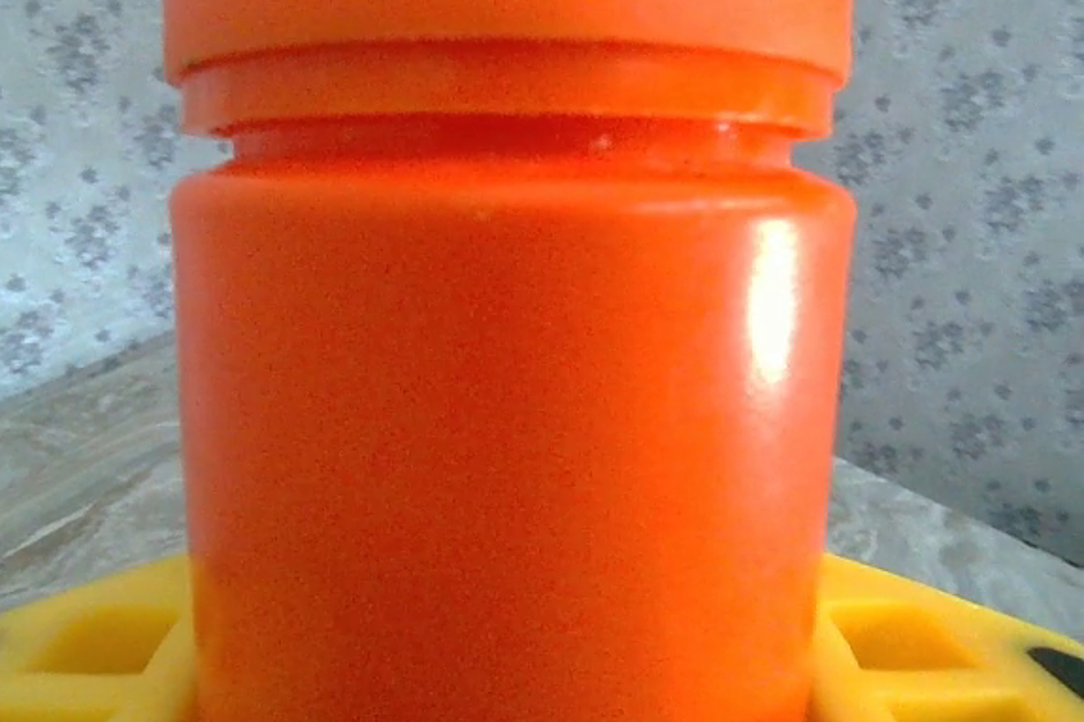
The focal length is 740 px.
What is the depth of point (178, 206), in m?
0.054
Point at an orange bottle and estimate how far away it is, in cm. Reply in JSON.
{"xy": [511, 262], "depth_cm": 4.4}
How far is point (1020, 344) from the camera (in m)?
0.591
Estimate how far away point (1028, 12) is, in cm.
52.5
